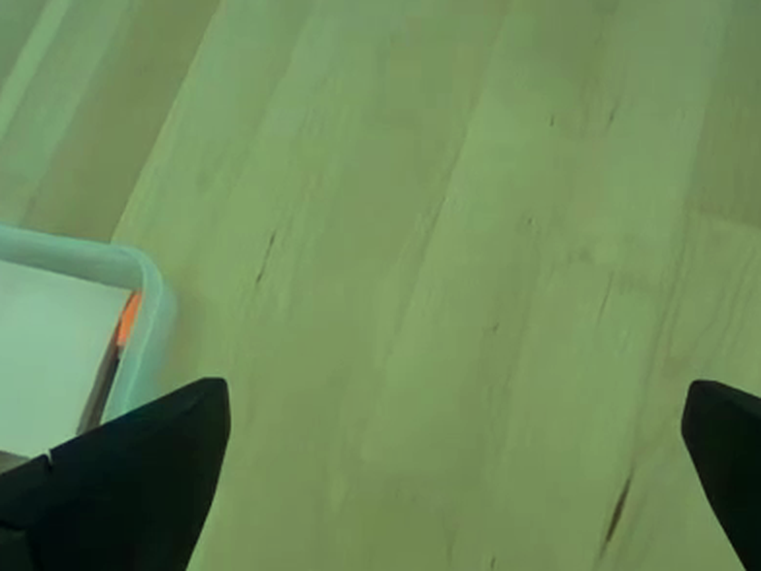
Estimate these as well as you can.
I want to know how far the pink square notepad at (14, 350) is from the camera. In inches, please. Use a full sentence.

Seen from the camera, the pink square notepad at (14, 350) lies at a depth of 10.3 inches.

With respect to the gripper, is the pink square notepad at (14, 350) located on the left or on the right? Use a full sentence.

To reach the pink square notepad at (14, 350), the hand has to go left.

